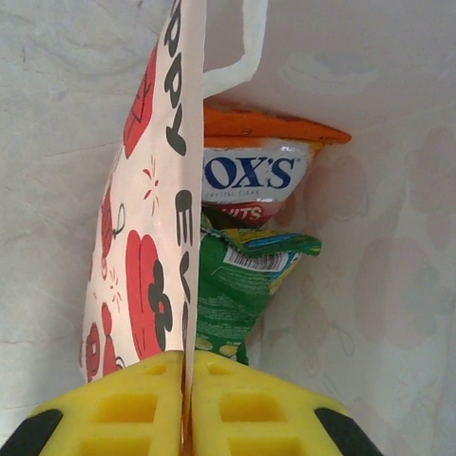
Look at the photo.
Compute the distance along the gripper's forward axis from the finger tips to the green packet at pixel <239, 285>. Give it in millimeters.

Looks like 117 millimeters.

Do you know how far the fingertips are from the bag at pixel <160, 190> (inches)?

Roughly 1.8 inches.

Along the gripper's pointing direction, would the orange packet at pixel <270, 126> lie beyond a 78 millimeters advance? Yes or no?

Yes

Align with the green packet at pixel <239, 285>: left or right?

Right for the green packet at pixel <239, 285>.

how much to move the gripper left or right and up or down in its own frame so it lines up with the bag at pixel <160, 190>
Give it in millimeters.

Move the gripper 7 millimeters left and 38 millimeters up.

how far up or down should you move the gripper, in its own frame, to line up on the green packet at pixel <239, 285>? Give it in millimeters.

It's 55 millimeters down in the gripper's frame.

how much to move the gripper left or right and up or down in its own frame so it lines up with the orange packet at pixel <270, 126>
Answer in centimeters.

Shift 4.8 centimeters right and 3.2 centimeters up.

